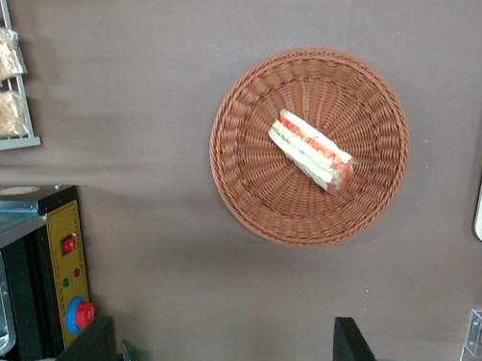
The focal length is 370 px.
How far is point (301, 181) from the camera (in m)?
0.604
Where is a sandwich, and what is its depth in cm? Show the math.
Position in the image: (312, 150)
Edges: (299, 166), (323, 134)
Apparent size = √((323 − 299)² + (166 − 134)²) = 40 px
Physical size ≈ 5.5 cm
Distance = focal length × physical size / apparent size = 370 × 5.5 / 40 = 50.9 cm
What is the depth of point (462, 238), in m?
0.637
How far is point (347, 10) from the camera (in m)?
0.553
